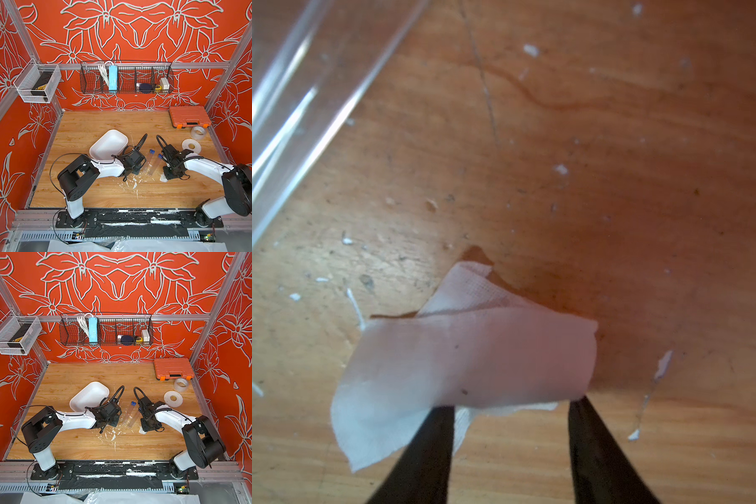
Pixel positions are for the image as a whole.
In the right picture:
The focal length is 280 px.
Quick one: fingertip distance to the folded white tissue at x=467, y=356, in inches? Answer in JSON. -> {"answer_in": 1.0}
